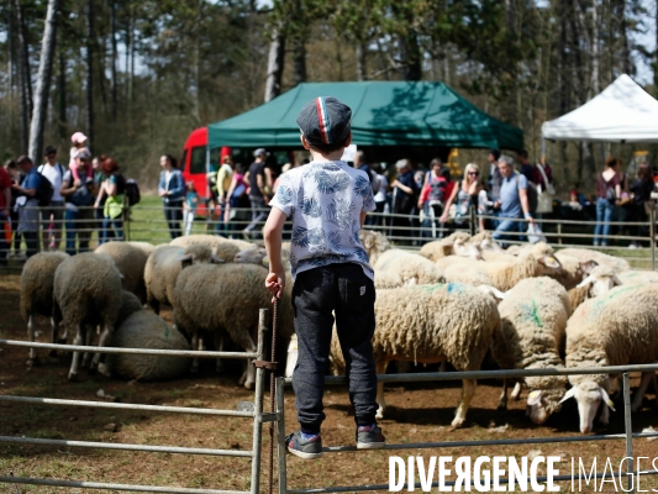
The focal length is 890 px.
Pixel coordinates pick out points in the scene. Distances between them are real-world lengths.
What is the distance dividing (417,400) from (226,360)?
2.02m

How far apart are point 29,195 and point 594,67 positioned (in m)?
17.3

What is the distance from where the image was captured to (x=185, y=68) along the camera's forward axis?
4681 centimetres

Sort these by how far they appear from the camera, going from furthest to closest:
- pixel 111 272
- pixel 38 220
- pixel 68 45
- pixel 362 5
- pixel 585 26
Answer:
pixel 68 45 → pixel 585 26 → pixel 362 5 → pixel 38 220 → pixel 111 272

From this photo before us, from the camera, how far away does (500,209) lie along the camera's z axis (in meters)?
13.3

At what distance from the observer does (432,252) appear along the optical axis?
10.9m

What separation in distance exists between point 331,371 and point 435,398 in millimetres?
938

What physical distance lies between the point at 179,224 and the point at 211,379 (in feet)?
25.4

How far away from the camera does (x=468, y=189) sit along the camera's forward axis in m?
13.8

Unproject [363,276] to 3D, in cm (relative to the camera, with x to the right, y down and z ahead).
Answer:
(14, 12, 359)

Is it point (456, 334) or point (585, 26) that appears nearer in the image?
point (456, 334)

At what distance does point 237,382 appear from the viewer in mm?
8104

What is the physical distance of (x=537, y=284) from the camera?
7854mm

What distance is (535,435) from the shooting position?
6767 millimetres

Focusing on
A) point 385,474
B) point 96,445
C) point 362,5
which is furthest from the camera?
point 362,5

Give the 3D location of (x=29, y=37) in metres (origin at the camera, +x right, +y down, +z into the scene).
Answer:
(-13.84, -9.65, 41.45)

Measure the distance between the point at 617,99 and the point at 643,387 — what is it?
10.8m

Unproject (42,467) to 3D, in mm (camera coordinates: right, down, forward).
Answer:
(-1761, 1355, 5525)

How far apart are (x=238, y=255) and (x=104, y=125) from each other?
121 ft

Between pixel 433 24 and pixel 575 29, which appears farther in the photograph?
pixel 575 29

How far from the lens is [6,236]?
1405 centimetres

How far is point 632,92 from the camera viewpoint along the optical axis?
16.8 metres

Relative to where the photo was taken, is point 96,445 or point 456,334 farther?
point 456,334
